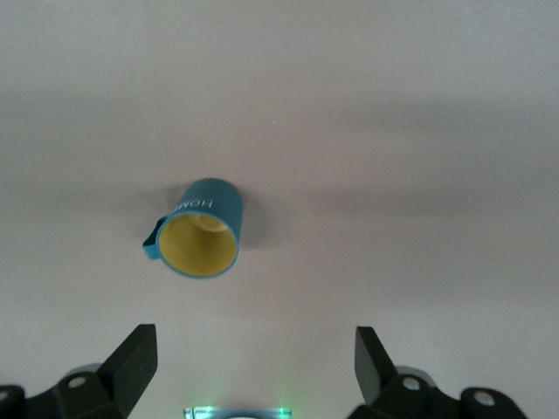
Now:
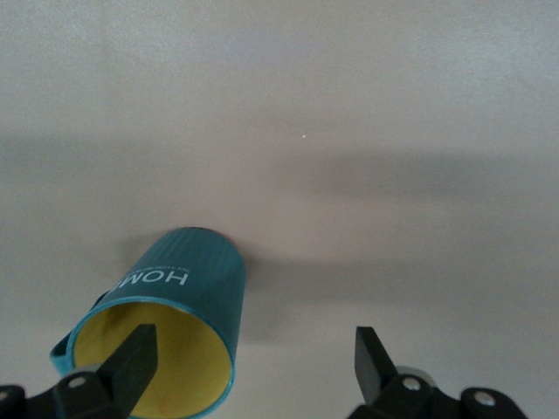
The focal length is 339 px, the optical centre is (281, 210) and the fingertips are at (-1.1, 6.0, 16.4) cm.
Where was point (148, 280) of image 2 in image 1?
[192, 205]
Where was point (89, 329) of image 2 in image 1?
[168, 229]
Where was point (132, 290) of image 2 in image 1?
[187, 209]
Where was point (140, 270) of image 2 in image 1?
[186, 200]
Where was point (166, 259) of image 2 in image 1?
[199, 195]
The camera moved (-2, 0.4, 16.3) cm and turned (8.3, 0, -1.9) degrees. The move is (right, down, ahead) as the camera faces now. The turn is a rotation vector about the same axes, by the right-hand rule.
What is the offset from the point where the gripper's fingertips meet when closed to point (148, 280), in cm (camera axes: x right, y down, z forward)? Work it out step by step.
In image 1: (192, 205)
Lens distortion: small
Without the rotation = (192, 205) rotated by (-8.3, 0, 1.9) degrees = (191, 251)
Disparity in x = 191 - 148 = 43 px
Pixels from centre = 191 - 281 = -90 px
Depth = (focal length * move right - pixels from centre * move ahead) / disparity = (339 * (-2) - (-90) * 16.3) / 43 = (-678 - (-1467)) / 43 = 789 / 43 = 18.3 cm
Right of the camera = (x - centre x) * depth / focal length = (148 - 281) * 18.3 / 339 = -7.2 cm
Down from the camera = (y - centre y) * depth / focal length = (280 - 210) * 18.3 / 339 = 3.8 cm
Offset = (right, down, depth) - fingertips = (-7.2, 3.8, 18.3) - (-1.1, 6.0, 16.4) = (-6.1, -2.2, 1.9) cm
Between the fingers? no
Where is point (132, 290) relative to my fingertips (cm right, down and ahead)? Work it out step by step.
In image 1: (187, 209)
Lens distortion: small
Without the rotation = (187, 209) rotated by (-8.3, 0, 1.9) degrees = (185, 255)
Disparity in x = 185 - 132 = 53 px
Pixels from centre = 185 - 281 = -96 px
Depth = (focal length * move right - pixels from centre * move ahead) / disparity = (339 * (-2) - (-96) * 16.3) / 53 = (-678 - (-1564.8)) / 53 = 886.8 / 53 = 16.7 cm
Right of the camera = (x - centre x) * depth / focal length = (132 - 281) * 16.7 / 339 = -7.3 cm
Down from the camera = (y - centre y) * depth / focal length = (290 - 210) * 16.7 / 339 = 3.9 cm
Offset = (right, down, depth) - fingertips = (-7.3, 3.9, 16.7) - (-1.1, 6.0, 16.4) = (-6.2, -2.1, 0.3) cm
Between the fingers? no
